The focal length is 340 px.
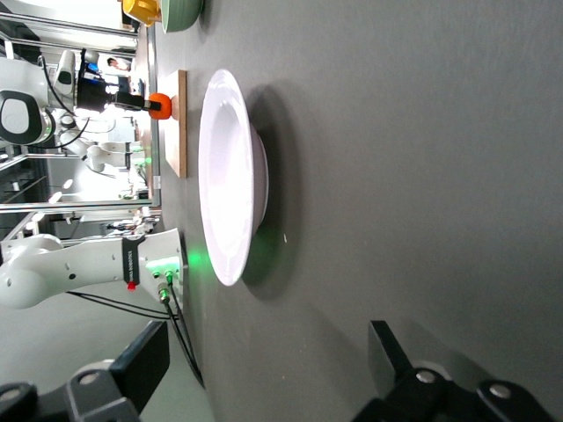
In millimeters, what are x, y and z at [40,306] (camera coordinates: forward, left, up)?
(902, 651, -252)

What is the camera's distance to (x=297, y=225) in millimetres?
271

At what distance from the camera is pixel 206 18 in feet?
1.730

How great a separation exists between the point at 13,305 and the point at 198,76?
0.607 meters

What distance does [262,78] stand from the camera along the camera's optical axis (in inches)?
12.78

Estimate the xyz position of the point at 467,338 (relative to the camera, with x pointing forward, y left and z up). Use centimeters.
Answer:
(13.8, -7.5, -5.1)

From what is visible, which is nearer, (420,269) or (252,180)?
(420,269)

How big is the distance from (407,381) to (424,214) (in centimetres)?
7.8

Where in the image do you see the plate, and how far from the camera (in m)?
(230,176), 0.401 m

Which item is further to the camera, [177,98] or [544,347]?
[177,98]

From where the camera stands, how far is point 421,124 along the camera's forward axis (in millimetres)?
154

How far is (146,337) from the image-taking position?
134mm

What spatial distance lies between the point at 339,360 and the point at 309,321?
0.042 metres

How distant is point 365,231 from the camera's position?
0.639 ft

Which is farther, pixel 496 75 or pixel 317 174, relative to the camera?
pixel 317 174

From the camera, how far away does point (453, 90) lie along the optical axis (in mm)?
138

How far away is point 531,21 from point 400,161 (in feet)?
0.235

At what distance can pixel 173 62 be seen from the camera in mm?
881
